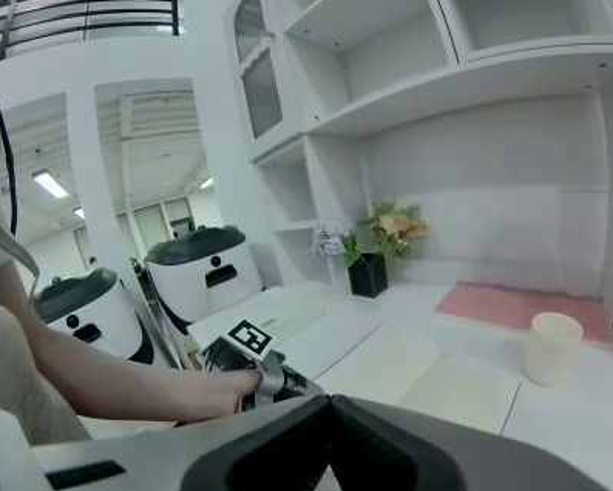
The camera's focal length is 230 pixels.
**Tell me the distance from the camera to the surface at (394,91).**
40.9cm

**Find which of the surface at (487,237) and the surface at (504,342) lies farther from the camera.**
the surface at (487,237)

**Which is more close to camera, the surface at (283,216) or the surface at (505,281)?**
the surface at (505,281)

